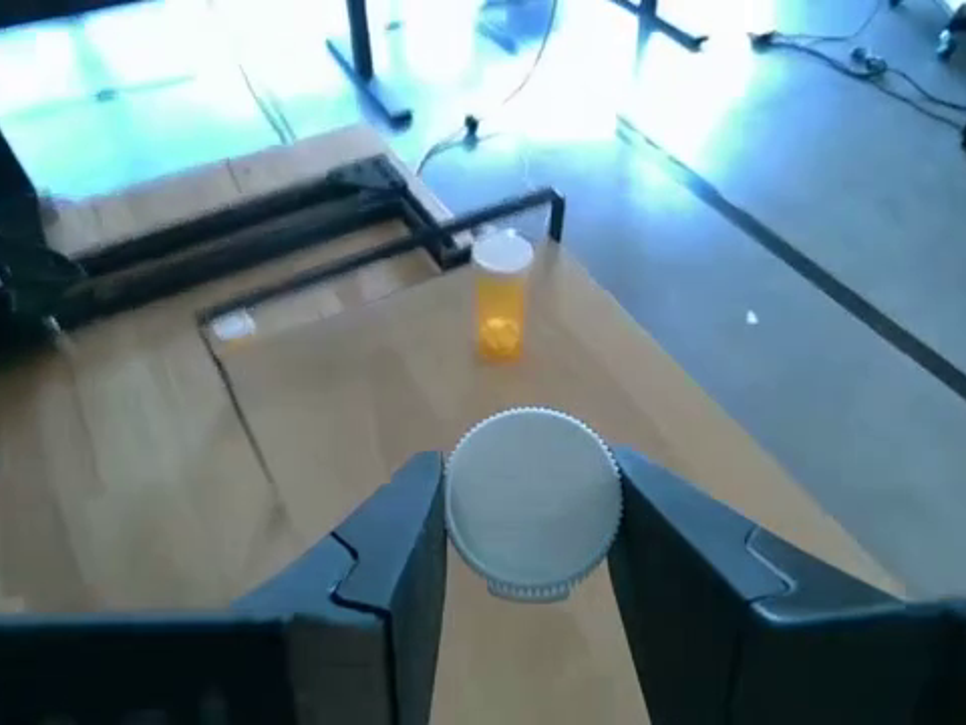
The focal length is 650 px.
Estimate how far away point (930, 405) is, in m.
1.502
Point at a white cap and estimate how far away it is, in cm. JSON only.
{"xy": [530, 500], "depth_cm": 9.4}
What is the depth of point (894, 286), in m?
1.759
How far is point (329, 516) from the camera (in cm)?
26.8
